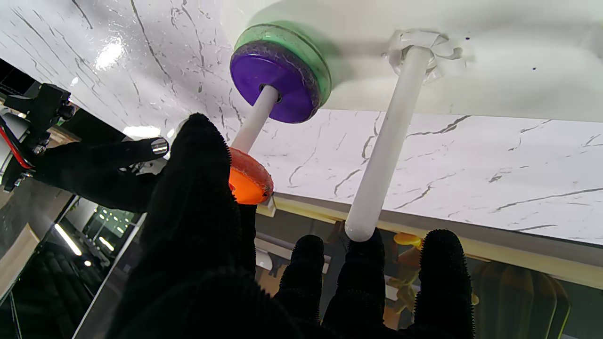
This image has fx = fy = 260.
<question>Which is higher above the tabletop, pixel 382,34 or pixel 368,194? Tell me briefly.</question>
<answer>Pixel 368,194 is higher.</answer>
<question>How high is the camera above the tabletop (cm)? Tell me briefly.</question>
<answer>It's 14.1 centimetres up.</answer>
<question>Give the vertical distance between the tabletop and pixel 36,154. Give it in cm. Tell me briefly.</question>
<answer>It's 14.2 centimetres up.</answer>
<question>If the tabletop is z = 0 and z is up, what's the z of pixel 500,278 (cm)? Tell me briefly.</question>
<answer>Its height is 0.0 centimetres.</answer>
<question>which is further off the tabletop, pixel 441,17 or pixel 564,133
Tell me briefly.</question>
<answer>It's pixel 441,17.</answer>
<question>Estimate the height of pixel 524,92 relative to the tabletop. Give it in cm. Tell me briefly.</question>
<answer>Its height is 3.6 centimetres.</answer>
